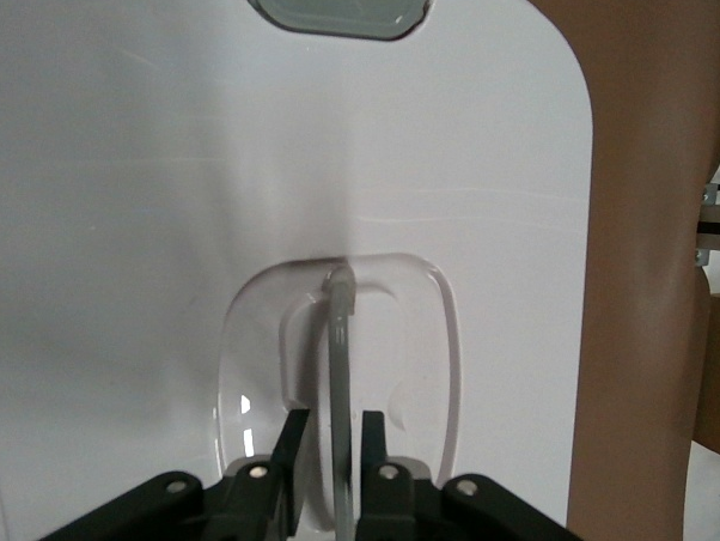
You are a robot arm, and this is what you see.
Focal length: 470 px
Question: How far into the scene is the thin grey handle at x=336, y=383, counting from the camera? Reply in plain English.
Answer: The depth is 15.2 centimeters.

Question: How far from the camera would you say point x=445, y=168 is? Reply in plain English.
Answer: The camera is 18.2 centimeters from point x=445, y=168.

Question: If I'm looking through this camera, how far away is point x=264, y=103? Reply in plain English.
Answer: Estimated at 15.2 centimeters.

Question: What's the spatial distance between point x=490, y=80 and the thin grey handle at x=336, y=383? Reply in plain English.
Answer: roughly 12.9 centimeters

